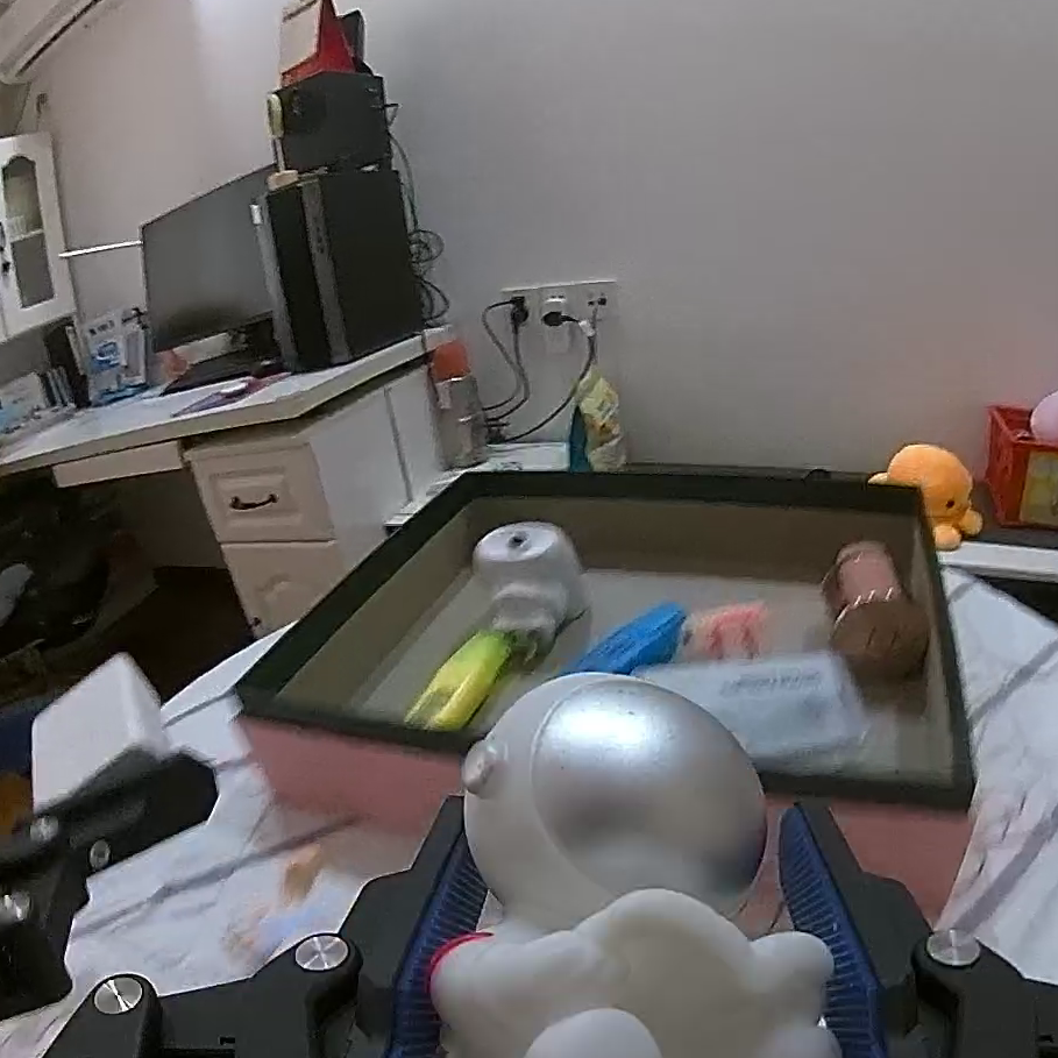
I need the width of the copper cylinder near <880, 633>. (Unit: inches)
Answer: about 1.5 inches
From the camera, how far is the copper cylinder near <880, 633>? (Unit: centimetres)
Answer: about 30.2 centimetres
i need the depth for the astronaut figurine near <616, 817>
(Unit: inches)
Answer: about 3.7 inches
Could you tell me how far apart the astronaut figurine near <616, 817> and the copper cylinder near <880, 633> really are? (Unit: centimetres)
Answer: about 23.8 centimetres
